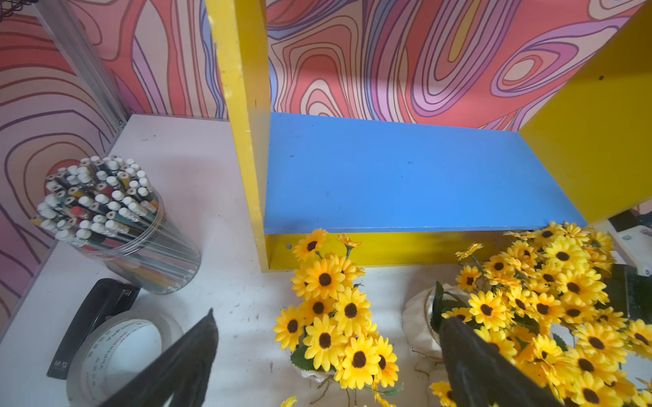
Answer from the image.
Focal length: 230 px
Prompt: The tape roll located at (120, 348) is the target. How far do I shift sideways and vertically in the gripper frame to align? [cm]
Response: Go 26.8 centimetres left and 20.5 centimetres down.

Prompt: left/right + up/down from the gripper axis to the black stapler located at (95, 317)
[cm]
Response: Shift 27.9 centimetres left and 15.4 centimetres down.

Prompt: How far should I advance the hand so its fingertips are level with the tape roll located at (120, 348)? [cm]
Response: 11.9 centimetres from the fingertips.

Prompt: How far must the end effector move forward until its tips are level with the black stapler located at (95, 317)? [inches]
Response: Still 4.8 inches.

